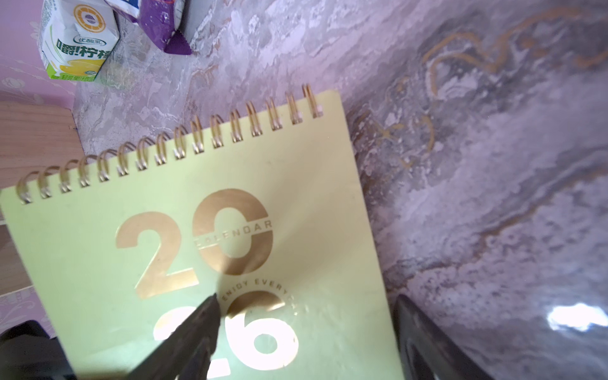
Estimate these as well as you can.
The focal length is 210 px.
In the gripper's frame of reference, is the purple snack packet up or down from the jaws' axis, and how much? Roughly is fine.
The TCP, moving up or down in the tool frame to center on the purple snack packet, needs to go 5 inches up.
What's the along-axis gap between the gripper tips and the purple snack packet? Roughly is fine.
In the pointing direction, the distance still to close between the jaws and the purple snack packet is 4 inches.
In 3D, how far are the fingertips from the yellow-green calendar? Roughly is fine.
The separation between the fingertips and the yellow-green calendar measures 2 inches.
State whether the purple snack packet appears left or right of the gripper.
Measured against the claw, the purple snack packet lies left.
